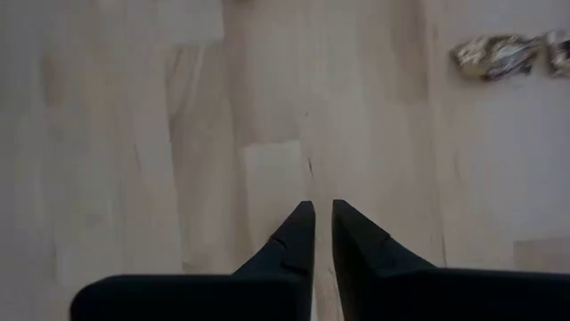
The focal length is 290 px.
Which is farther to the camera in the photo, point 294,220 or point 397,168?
point 397,168

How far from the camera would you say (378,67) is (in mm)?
203

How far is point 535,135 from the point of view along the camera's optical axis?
0.197 metres

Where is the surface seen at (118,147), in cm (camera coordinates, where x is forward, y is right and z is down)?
(20.7, -12.2, -1.1)

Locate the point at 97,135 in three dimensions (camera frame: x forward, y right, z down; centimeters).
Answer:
(20.8, -13.8, -2.0)

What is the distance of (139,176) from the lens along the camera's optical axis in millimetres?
206

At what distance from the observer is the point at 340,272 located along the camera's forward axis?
0.284 feet

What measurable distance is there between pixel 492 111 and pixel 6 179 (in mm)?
351

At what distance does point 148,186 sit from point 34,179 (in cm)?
8.6

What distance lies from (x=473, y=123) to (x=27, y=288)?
0.337m

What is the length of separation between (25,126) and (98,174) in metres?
0.066

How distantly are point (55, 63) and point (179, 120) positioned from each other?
0.339 feet

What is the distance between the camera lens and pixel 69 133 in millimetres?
209

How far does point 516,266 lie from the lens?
0.640 feet

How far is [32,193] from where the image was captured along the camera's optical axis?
0.208 metres

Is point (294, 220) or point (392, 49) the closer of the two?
point (294, 220)

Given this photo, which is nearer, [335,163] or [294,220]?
[294,220]

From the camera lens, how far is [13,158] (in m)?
0.210

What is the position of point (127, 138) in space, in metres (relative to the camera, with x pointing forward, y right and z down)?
(0.207, -0.115, -0.017)

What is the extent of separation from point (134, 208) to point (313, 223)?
0.169 metres

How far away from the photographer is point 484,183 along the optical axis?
198 millimetres
